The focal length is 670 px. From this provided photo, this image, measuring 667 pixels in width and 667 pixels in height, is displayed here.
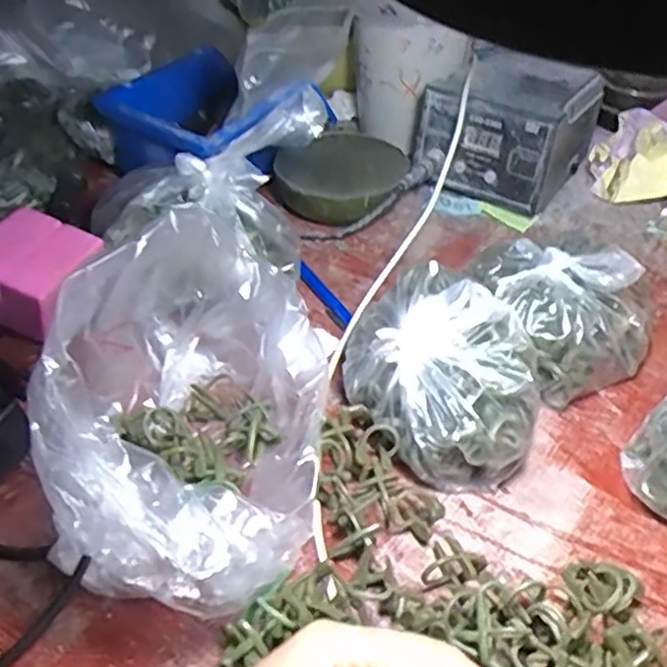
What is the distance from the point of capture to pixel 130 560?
0.904ft

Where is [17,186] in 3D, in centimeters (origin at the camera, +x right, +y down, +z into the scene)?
(-25.4, -11.8, 53.6)

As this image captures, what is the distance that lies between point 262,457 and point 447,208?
0.981ft

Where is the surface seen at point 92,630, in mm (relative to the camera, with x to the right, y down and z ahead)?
(-112, 139, 312)

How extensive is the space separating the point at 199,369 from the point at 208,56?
365 mm

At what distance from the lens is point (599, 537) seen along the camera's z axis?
0.351m

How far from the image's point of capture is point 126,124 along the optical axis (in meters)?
0.569

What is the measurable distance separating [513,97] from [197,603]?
0.440 meters

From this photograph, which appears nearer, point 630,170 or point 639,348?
point 639,348

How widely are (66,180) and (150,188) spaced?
153 mm

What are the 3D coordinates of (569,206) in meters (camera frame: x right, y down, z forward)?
(0.203, -0.110, 0.576)

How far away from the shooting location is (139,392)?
0.390m

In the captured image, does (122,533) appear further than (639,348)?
No

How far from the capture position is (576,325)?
38.7 cm

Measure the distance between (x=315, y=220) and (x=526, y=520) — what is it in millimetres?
286

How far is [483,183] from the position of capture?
558 millimetres

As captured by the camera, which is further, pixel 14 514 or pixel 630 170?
pixel 630 170

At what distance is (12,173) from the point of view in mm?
531

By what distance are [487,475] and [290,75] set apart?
0.343 m

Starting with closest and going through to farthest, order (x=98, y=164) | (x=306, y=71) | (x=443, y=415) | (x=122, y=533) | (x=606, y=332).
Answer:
(x=122, y=533), (x=443, y=415), (x=606, y=332), (x=306, y=71), (x=98, y=164)

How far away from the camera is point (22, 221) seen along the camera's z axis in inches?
17.54

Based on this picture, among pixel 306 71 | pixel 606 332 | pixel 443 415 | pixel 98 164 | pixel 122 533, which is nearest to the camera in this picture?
pixel 122 533

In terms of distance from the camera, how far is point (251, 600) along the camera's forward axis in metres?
0.301
